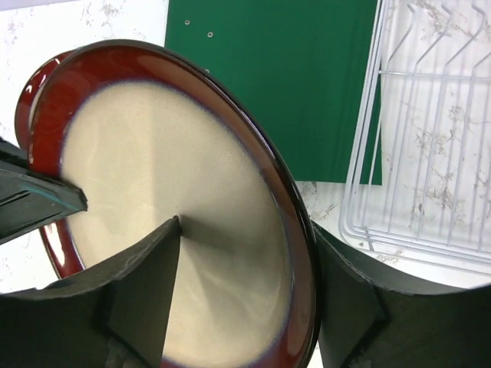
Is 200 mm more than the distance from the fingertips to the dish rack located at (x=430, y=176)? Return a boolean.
False
